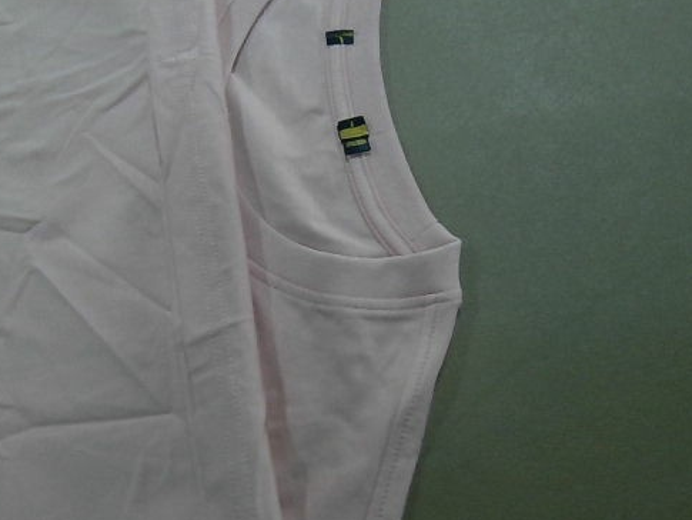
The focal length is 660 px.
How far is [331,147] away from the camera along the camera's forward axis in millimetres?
280

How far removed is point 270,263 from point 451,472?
106mm

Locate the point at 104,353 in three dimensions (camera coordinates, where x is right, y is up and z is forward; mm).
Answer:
(-98, -38, 264)

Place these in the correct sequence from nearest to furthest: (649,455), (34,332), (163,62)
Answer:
(649,455)
(34,332)
(163,62)

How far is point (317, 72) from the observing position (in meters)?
0.29

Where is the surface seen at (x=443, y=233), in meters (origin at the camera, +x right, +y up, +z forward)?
(0.038, 0.010, 0.260)

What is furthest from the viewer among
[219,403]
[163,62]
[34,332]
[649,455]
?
[163,62]

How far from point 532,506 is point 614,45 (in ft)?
0.61

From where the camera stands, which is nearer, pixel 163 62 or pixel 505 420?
pixel 505 420

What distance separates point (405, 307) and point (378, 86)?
99mm

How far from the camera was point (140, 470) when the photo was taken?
9.74 inches

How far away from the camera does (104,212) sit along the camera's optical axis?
0.934 feet

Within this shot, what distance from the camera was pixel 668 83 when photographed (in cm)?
26.7

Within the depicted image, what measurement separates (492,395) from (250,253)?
0.11 meters

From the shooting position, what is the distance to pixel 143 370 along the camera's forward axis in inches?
10.22

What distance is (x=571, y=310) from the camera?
0.24 meters

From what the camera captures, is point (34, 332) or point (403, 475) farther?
point (34, 332)

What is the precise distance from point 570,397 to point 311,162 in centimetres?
13.7

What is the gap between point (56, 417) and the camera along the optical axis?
0.26m

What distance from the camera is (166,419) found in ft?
0.83

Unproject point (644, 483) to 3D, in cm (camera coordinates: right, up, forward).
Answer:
(10.0, -7.5, 22.4)

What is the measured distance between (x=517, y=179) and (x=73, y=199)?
0.624ft

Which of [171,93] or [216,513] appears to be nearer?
[216,513]
